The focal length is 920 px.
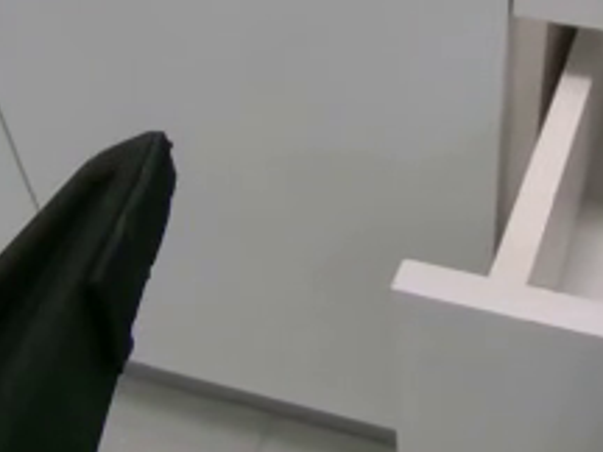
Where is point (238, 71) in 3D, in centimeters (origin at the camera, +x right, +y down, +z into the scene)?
(-3.7, -9.5, 58.1)

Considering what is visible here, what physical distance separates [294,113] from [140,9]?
111mm

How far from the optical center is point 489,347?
0.341 meters

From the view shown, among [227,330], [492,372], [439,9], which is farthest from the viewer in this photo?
[227,330]

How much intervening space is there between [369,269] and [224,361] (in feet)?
0.622

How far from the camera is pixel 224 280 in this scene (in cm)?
71.2

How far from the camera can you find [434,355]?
1.173 feet

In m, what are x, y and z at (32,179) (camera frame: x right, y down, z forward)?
(-0.196, -0.034, 0.722)

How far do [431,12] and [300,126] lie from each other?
0.125 metres

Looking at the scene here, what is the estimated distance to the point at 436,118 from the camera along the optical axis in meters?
0.544

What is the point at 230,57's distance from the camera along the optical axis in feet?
1.888

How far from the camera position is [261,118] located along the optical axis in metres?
0.596

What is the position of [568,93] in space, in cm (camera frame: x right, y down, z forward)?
(14.7, -7.3, 49.0)

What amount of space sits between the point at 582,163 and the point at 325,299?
8.88 inches

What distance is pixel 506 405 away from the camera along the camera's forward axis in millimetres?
366

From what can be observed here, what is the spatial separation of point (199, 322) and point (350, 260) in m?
0.166

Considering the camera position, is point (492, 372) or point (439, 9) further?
point (439, 9)

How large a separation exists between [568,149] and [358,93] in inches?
5.70

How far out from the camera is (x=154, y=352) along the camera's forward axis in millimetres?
809

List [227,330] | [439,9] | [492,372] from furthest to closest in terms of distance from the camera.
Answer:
[227,330]
[439,9]
[492,372]

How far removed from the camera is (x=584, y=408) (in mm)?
352
